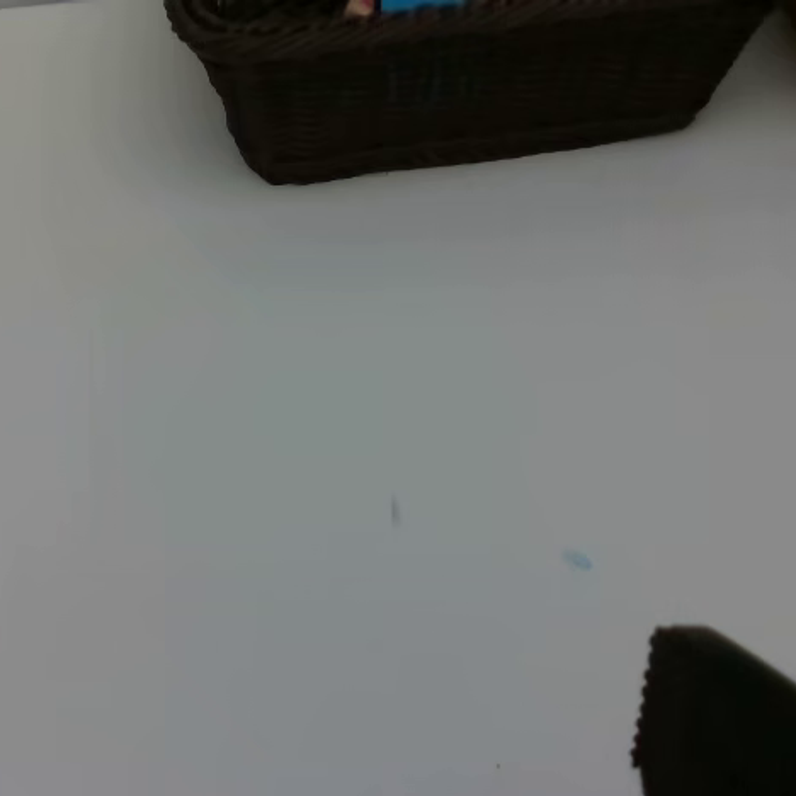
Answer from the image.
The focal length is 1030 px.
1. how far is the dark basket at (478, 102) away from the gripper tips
about 387 mm
